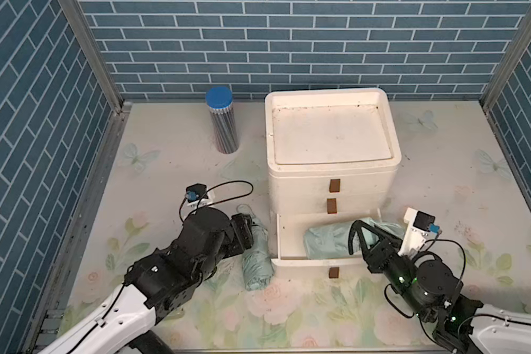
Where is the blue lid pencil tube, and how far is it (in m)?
(219, 99), 0.961 m
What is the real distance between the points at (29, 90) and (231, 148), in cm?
49.3
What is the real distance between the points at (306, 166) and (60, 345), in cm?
47.7
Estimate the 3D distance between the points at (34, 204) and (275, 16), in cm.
72.8
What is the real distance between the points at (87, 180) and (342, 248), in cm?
75.0
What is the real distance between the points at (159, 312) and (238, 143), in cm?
64.4
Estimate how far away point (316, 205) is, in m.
0.882
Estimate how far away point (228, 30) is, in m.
1.069
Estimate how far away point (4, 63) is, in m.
0.778
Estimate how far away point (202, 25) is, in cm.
106.0
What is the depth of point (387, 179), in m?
0.815
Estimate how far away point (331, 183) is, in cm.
80.7
